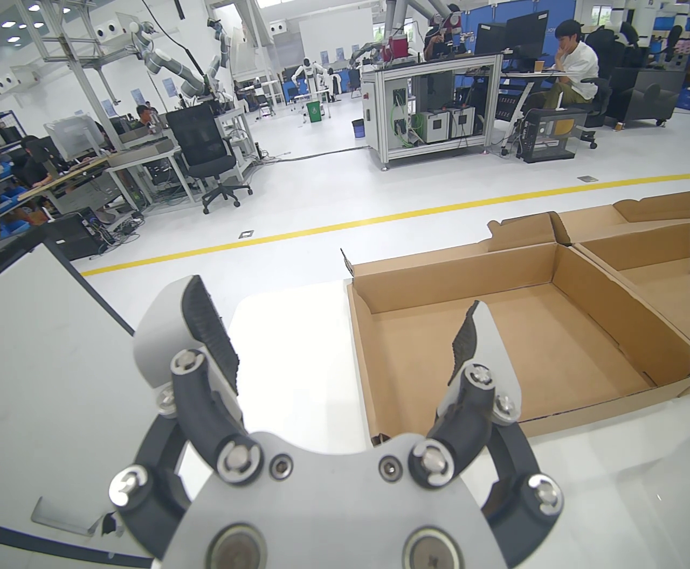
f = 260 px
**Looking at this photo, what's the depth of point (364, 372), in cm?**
26.2

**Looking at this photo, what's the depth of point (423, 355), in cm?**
33.6

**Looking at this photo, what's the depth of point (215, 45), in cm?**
342.1

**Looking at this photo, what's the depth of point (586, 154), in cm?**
243.5

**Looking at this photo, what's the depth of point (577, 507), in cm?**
19.5

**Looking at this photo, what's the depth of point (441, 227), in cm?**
190.5

